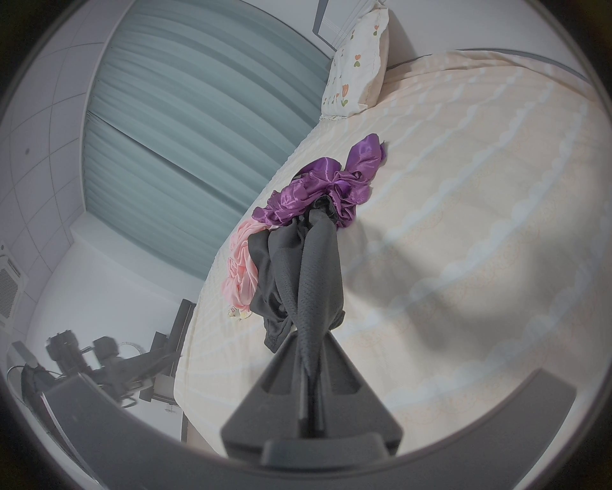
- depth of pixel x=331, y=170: 11.2 inches.
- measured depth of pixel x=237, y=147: 50.2 inches.
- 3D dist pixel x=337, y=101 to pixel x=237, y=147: 43.6 inches.
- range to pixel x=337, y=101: 19.8 inches.
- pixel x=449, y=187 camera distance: 5.5 inches.
